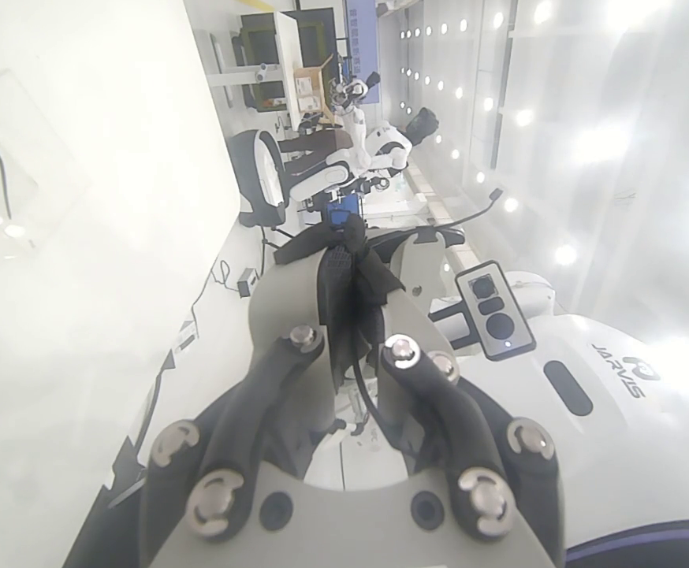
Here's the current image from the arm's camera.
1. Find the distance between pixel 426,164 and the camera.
6.72m
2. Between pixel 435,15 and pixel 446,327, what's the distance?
7.62m
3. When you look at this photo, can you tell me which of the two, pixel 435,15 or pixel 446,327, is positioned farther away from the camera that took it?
pixel 435,15
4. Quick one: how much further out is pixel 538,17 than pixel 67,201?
4.06m
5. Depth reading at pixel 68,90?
0.34m
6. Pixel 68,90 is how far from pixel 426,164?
7.02m
